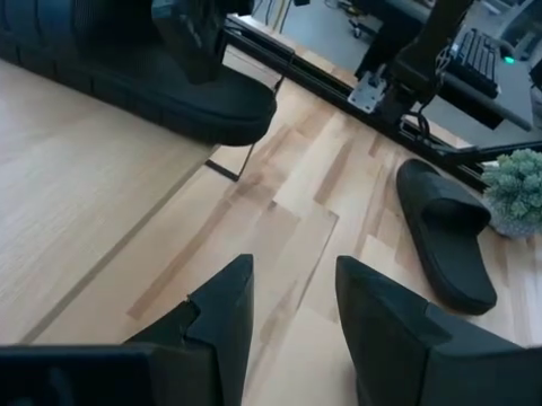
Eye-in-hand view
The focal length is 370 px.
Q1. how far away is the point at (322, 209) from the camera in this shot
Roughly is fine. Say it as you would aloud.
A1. forty-nine centimetres

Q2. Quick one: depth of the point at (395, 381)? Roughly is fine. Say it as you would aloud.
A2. seven centimetres

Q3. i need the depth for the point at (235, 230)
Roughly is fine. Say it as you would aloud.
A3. forty-one centimetres

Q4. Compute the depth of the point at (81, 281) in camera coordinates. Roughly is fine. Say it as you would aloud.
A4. seventeen centimetres

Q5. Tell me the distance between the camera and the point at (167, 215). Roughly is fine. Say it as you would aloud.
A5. thirty-nine centimetres

